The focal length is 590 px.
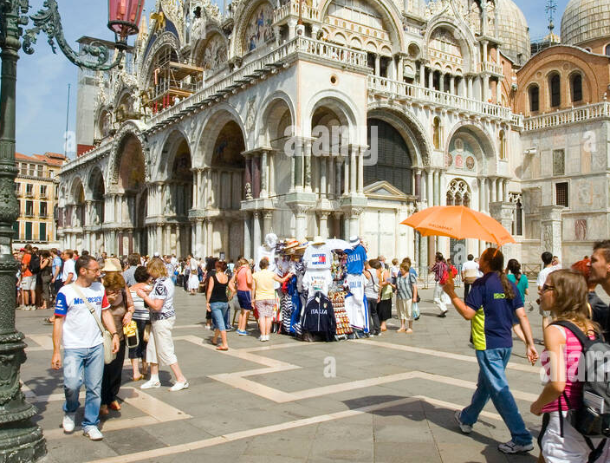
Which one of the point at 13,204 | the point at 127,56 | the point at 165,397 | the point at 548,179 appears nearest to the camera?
the point at 13,204

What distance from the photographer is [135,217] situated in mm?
40409

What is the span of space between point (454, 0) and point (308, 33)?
10204 mm

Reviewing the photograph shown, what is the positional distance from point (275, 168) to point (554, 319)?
21910 millimetres

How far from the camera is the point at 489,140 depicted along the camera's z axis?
30.6 meters

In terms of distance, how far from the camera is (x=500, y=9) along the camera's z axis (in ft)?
129

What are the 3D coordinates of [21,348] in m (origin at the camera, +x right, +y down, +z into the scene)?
(-2.60, 1.05, 5.69)

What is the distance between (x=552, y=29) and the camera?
156ft

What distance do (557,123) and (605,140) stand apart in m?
2.77

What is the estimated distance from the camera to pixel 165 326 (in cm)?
842

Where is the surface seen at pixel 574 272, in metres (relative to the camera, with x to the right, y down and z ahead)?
(1.71, 0.25, 3.71)

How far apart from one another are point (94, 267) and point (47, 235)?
76277 millimetres

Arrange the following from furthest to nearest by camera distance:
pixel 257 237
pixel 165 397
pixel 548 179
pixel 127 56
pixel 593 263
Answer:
1. pixel 127 56
2. pixel 548 179
3. pixel 257 237
4. pixel 165 397
5. pixel 593 263

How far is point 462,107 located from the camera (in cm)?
2948

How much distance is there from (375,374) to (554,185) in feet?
83.9

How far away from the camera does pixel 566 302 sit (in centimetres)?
356

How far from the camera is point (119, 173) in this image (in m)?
40.8

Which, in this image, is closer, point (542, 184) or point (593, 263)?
point (593, 263)

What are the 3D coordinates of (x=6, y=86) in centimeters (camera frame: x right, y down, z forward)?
(-293, -144, 588)

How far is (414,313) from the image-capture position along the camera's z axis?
15252mm

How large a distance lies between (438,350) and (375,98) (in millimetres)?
17049

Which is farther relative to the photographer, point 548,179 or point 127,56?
point 127,56

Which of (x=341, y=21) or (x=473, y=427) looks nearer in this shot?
(x=473, y=427)
